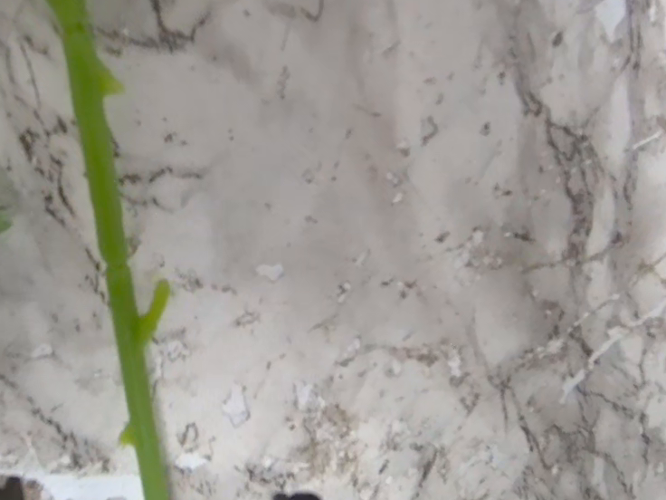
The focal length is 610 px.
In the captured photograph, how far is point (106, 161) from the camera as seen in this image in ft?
0.33

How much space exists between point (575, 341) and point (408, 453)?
0.06 meters

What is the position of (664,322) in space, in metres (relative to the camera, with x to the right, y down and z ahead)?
(0.094, 0.018, 0.228)

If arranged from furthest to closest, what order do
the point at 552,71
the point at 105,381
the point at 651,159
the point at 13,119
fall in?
the point at 651,159 → the point at 552,71 → the point at 105,381 → the point at 13,119

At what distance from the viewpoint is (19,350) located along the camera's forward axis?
10.2 centimetres

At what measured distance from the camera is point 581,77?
165mm

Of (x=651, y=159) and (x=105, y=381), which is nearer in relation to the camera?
(x=105, y=381)

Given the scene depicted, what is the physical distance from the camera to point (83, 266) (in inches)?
4.09

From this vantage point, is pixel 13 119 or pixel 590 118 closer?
pixel 13 119

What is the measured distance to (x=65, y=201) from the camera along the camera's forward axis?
0.10 m

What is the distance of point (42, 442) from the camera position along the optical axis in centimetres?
11.2

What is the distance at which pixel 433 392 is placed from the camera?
175 mm

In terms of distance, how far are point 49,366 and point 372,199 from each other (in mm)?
75

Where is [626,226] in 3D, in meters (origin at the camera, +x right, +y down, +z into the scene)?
(0.074, -0.008, 0.198)

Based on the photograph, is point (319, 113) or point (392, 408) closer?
point (319, 113)

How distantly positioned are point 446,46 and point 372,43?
0.75 inches

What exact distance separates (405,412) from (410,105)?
7.5 cm

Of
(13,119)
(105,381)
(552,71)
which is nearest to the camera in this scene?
(13,119)

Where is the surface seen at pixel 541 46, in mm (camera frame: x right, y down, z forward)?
(44, -44, 154)

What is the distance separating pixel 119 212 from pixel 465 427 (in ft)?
0.39

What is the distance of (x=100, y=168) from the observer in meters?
0.10

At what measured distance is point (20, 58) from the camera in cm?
8.5

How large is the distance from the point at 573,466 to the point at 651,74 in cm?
11.4
